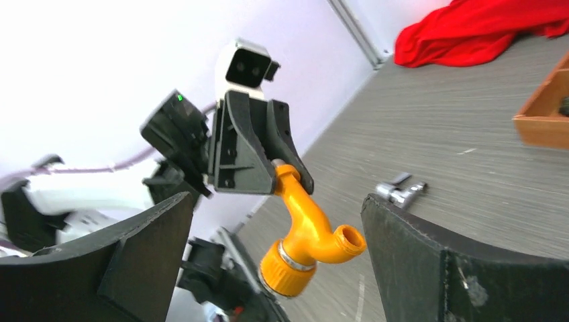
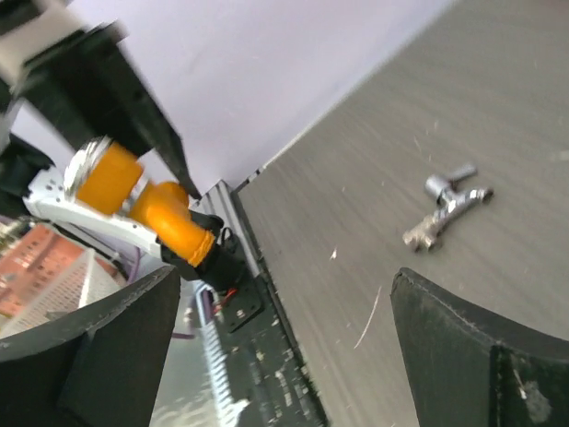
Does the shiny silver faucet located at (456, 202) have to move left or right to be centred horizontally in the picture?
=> Left
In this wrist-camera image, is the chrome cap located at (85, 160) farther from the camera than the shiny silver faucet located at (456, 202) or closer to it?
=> Closer
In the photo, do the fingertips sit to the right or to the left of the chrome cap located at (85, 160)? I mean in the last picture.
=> Right
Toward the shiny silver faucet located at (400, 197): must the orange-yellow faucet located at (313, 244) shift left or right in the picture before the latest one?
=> Right
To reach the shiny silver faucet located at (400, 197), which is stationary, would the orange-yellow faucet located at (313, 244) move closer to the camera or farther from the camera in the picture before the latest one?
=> Farther
